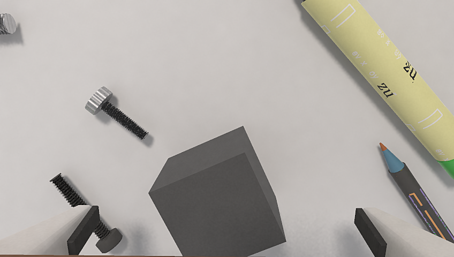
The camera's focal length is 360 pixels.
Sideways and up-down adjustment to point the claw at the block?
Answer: left by 3 mm; up by 4 mm
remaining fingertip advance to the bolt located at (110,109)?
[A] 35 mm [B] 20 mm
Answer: [A]
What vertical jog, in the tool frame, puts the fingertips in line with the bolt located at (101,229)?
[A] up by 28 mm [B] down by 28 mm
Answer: [B]
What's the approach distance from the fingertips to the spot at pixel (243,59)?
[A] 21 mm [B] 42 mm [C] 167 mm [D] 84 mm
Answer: [B]
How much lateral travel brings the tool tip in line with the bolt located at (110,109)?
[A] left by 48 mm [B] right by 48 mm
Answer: [A]
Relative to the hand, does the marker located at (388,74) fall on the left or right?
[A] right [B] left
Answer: [A]
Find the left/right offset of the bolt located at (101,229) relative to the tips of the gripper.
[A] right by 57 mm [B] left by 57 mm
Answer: [B]
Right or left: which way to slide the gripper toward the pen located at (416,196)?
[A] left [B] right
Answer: [B]
